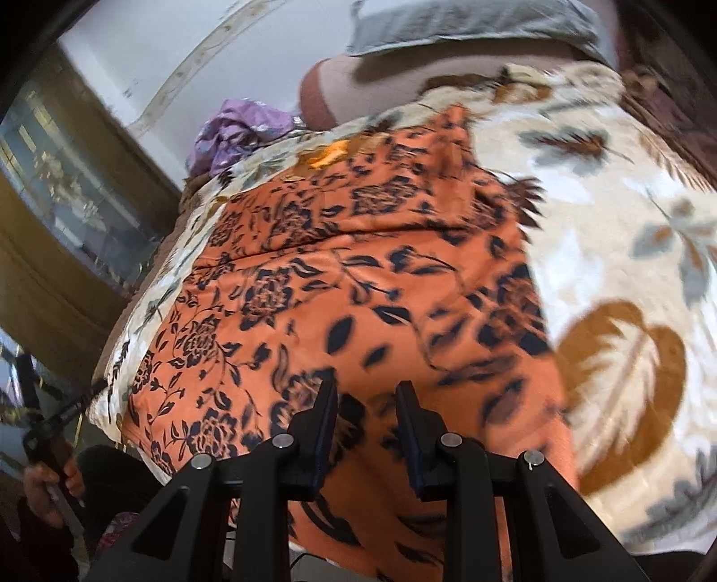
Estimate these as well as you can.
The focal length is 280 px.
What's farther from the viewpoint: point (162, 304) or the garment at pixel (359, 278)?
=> Point (162, 304).
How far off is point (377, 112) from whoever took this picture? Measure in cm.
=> 50.4 cm.
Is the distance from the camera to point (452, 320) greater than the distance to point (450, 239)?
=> No.
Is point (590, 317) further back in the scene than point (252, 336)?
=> No.
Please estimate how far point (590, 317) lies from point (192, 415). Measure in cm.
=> 33.2 cm.
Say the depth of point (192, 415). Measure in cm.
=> 21.7 cm.
